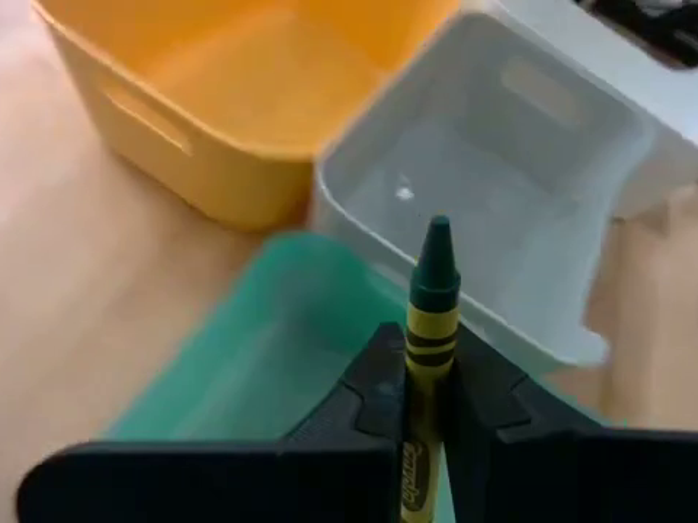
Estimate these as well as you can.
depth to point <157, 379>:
20.8 centimetres
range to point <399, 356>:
8.5 centimetres
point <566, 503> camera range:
4.0 centimetres
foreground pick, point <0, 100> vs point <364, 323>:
point <364, 323>
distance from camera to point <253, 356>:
22.1 centimetres
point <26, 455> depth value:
18.2 centimetres
